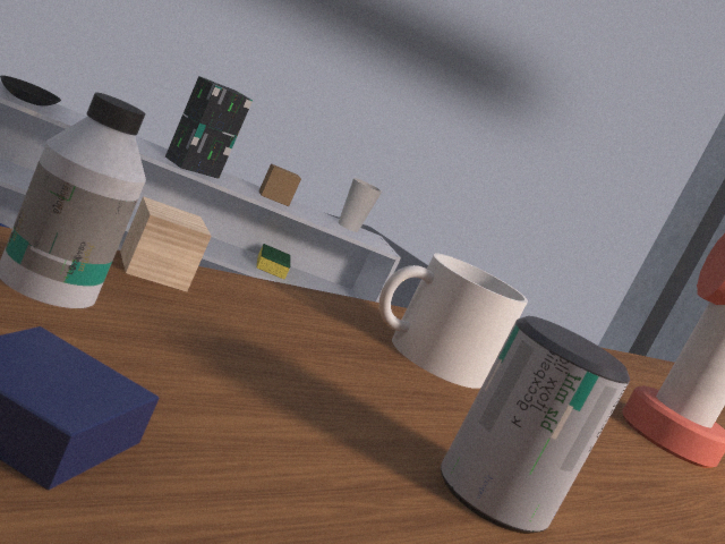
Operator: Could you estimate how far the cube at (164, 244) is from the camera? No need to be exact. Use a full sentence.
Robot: Along the camera's viewing axis, the cube at (164, 244) is 60 centimeters out.
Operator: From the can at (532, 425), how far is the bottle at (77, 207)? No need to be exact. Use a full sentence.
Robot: The distance separating the can at (532, 425) and the bottle at (77, 207) is roughly 28 centimeters.
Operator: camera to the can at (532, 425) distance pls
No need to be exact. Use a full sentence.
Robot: The can at (532, 425) has a depth from the camera of 46 centimeters.
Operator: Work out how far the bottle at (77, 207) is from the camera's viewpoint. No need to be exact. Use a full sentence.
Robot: The bottle at (77, 207) lies at roughly 48 centimeters from the camera.
